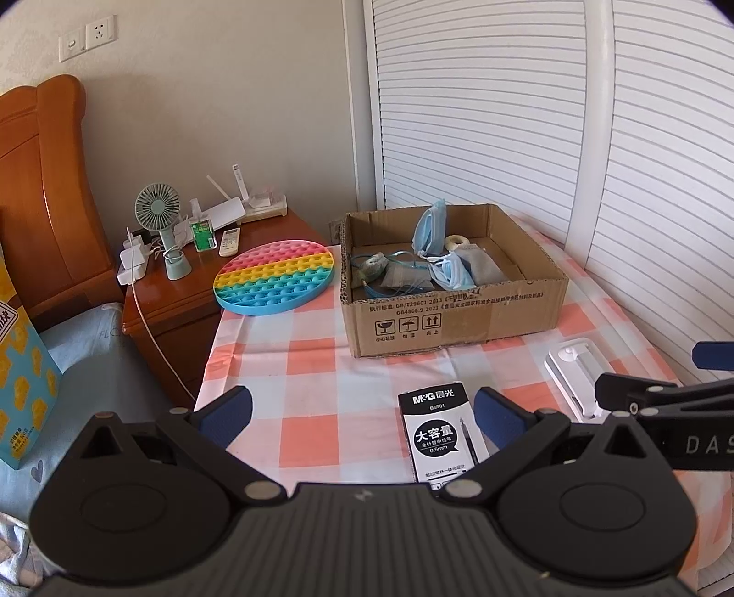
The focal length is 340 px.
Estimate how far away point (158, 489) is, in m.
0.054
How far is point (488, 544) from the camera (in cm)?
4.5
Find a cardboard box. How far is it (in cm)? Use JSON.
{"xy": [521, 305], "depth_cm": 34.5}
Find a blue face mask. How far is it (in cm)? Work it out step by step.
Pixel: (429, 233)
Opposite edges: (416, 226), (445, 229)
Apparent span = sqrt((445 - 416)**2 + (229 - 226)**2) = 29 px
Physical span ~ 4.3 cm
Distance from the camera = focal length * physical span / apparent span = 340 * 4.3 / 29 = 50.4 cm
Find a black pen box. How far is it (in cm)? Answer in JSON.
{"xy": [444, 438], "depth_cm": 26.7}
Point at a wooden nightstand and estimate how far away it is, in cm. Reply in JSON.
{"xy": [182, 312], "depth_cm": 60.9}
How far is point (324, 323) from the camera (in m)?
0.435
